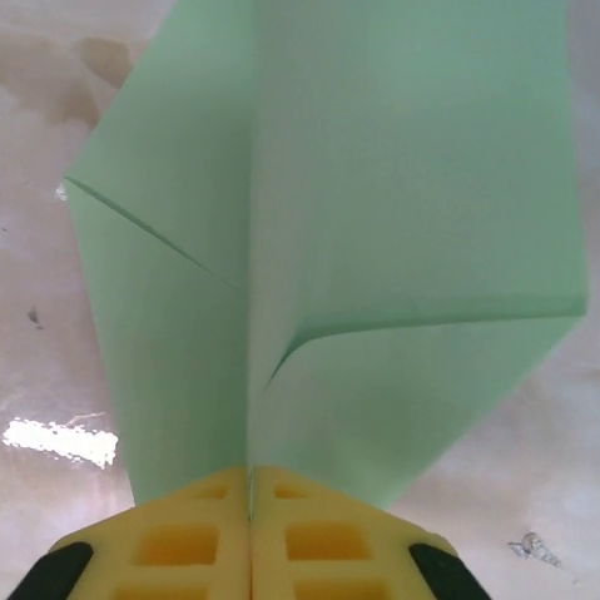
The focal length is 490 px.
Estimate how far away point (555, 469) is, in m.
0.112
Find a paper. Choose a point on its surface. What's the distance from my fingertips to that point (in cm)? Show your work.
Where the fingertips would meet: pixel (254, 490), depth ≈ 9.3 cm
Paper: pixel (323, 196), depth ≈ 9.8 cm
Ahead = object depth − fingertip depth = 9.8 − 9.3 = 0.5 cm
Right of the fingertips ≈ 1.4 cm
Down from the fingertips ≈ -5.7 cm
Distance = √(ahead² + right² + down²) = √(0.5² + 1.4² + (-5.7)²) = 5.9 cm
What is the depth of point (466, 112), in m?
0.096
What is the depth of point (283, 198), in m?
0.098
